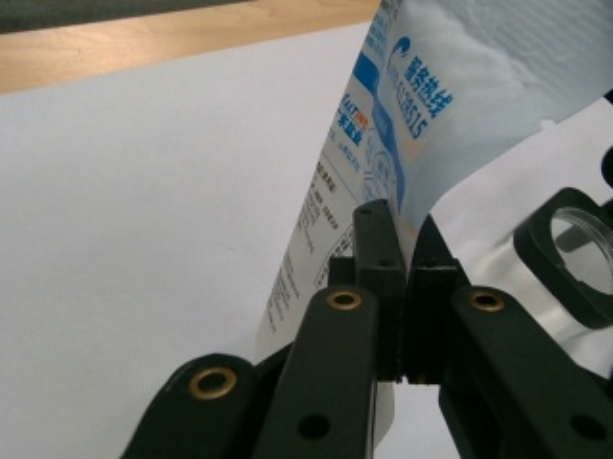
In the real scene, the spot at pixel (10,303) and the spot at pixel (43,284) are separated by 0.6 in, point to point.
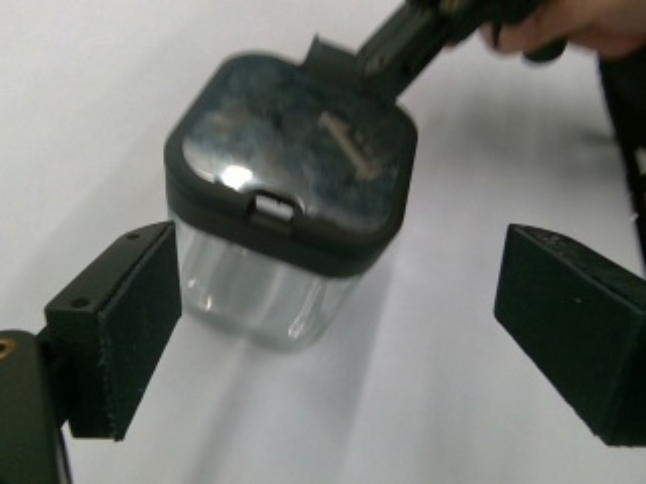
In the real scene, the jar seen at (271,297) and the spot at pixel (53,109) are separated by 6.3 in, point to point.
